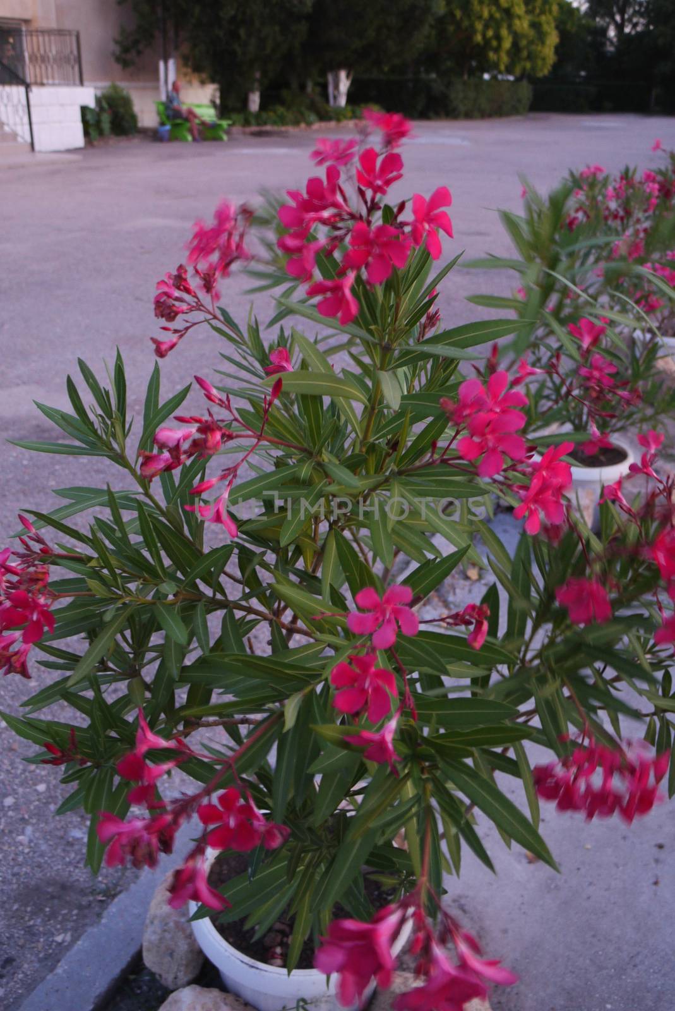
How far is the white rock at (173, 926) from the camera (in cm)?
156.8
